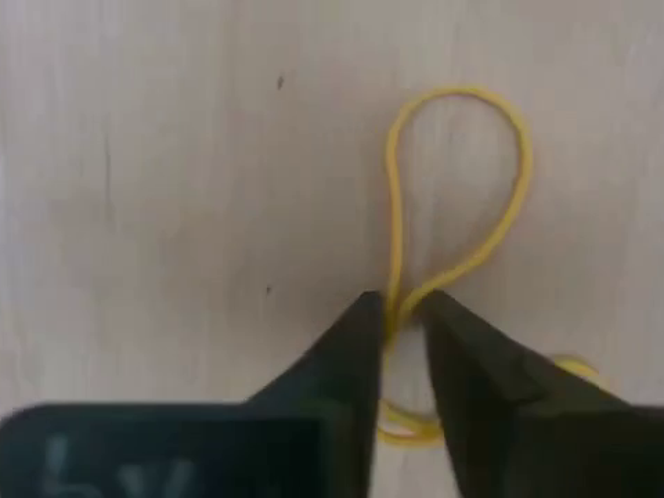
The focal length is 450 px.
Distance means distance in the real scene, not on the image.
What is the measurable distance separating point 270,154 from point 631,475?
6.3cm

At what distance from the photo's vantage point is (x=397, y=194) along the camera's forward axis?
0.07 metres

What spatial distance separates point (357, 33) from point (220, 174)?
33mm

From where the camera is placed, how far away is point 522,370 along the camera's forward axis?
0.218 ft

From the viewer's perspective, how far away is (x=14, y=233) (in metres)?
0.08

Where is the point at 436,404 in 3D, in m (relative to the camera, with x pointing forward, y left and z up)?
(0.092, -0.022, -0.032)

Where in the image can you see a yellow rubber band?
(458, 180)

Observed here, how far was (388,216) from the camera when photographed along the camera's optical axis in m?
0.08

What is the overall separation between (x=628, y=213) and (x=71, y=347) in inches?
4.11

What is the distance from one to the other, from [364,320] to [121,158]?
0.171 ft

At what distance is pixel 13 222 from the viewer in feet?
0.28

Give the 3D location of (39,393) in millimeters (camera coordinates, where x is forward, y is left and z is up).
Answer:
(91, 58, -29)

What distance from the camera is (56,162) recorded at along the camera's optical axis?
8.3 cm

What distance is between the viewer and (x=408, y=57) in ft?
0.24

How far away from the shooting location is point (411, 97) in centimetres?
7.5
